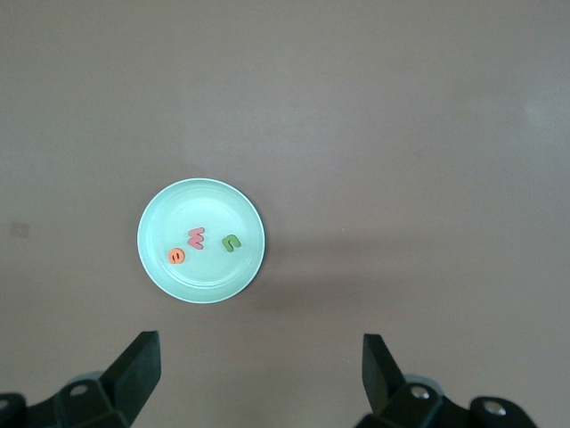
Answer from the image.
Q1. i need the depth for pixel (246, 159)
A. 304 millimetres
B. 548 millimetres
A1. B

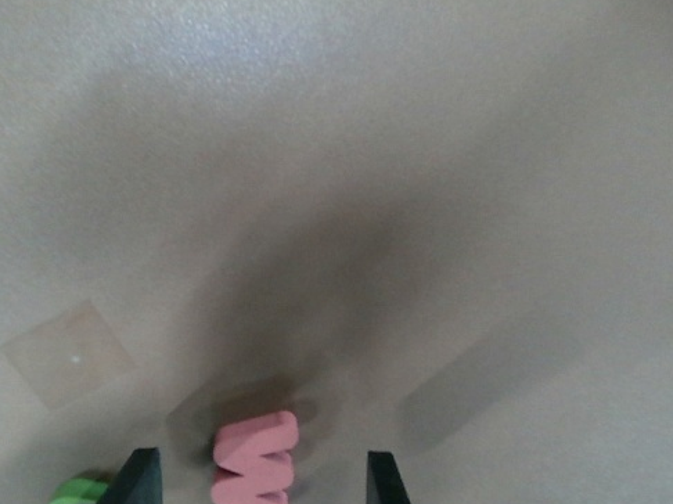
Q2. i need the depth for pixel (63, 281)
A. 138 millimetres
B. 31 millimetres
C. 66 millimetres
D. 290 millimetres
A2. A

